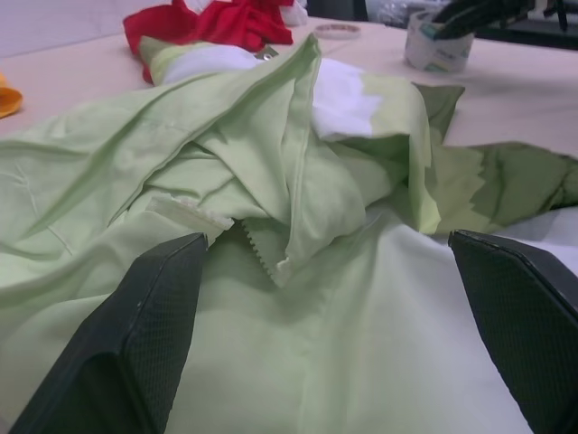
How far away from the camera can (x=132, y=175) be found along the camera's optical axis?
6.39 inches

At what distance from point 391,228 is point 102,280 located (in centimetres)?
12.8

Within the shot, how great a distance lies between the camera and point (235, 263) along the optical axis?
0.151 m

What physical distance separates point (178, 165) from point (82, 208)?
0.051 meters

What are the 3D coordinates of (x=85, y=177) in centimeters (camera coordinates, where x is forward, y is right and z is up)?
(17.2, -9.9, 2.0)

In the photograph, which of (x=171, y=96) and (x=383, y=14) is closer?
(x=171, y=96)

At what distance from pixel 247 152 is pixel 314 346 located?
8.8 centimetres

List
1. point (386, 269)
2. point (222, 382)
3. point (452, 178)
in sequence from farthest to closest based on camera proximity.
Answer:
point (452, 178) → point (386, 269) → point (222, 382)

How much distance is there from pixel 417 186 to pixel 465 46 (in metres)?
0.364

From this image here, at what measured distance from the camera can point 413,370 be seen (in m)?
0.123

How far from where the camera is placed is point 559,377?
0.062m

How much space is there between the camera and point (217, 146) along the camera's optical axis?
0.534 ft

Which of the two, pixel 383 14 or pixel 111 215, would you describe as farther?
pixel 383 14

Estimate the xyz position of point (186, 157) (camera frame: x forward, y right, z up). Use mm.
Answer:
(164, -47, 28)

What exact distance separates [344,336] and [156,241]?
0.077m

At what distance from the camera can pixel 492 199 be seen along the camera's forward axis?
209 millimetres

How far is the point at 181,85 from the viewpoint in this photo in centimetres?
19.7

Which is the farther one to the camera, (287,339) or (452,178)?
(452,178)

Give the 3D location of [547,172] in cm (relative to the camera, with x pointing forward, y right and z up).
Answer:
(23.1, 17.0, 3.0)

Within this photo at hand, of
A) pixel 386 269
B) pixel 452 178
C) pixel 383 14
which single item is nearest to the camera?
pixel 386 269

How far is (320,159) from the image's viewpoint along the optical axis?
0.529 feet

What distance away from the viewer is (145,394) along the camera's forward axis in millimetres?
61
